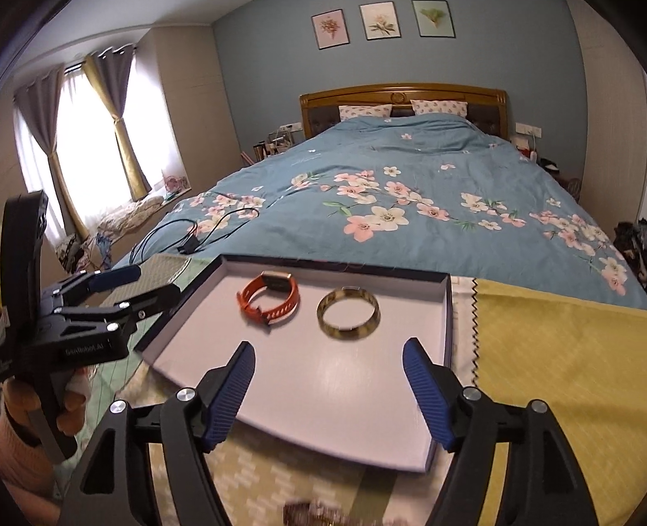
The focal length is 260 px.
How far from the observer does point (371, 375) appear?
192 mm

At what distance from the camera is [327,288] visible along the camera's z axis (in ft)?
0.942

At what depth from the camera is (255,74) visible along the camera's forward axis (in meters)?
2.046

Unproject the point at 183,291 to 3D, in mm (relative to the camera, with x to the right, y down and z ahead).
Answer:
(-177, 33, 286)

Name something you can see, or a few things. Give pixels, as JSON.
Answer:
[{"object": "yellow cloth", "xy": [566, 367]}, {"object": "bangle", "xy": [347, 312]}, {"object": "band", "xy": [270, 297]}]

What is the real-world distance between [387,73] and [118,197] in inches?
105.93

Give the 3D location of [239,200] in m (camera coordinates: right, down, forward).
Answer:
(-0.338, -0.254, 0.967)

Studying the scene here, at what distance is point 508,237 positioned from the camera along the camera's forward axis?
1.462 ft

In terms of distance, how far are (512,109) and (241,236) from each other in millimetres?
2235

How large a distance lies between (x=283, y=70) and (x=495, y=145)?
199.5 centimetres

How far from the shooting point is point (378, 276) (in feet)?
0.864

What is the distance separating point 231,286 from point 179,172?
244.5 centimetres

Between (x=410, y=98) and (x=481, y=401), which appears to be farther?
(x=410, y=98)

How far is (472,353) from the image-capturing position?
0.184 m

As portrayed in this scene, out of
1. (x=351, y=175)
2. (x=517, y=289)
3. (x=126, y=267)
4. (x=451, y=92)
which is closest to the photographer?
(x=126, y=267)

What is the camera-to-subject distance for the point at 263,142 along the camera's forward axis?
2.446 metres

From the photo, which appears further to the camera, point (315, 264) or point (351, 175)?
point (351, 175)

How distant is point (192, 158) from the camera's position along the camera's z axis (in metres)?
2.140
